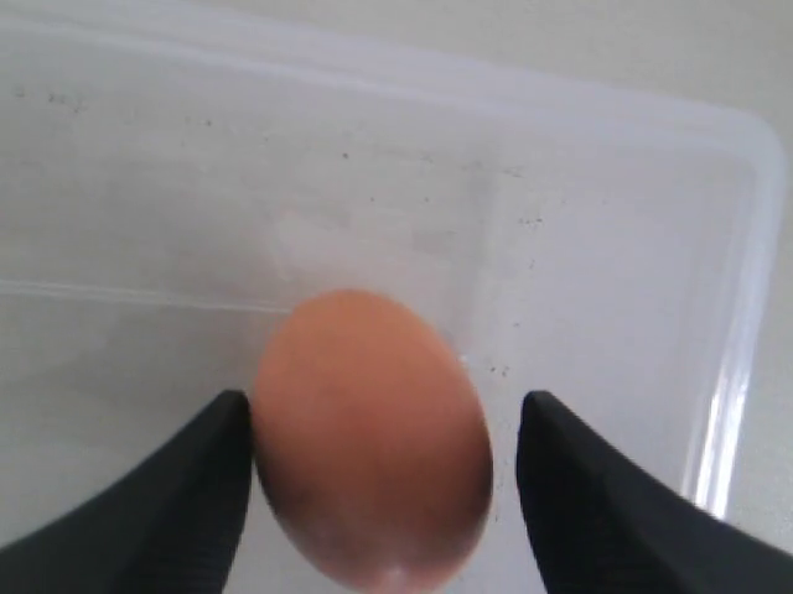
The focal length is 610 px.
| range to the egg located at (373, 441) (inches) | 3.8 |
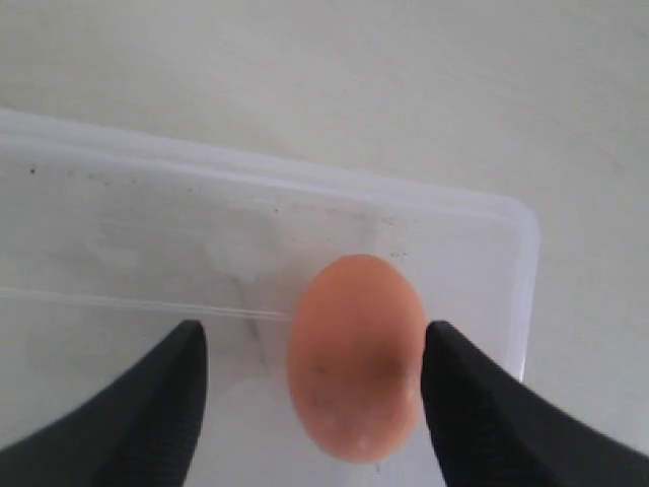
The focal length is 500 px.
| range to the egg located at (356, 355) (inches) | 5.1 |
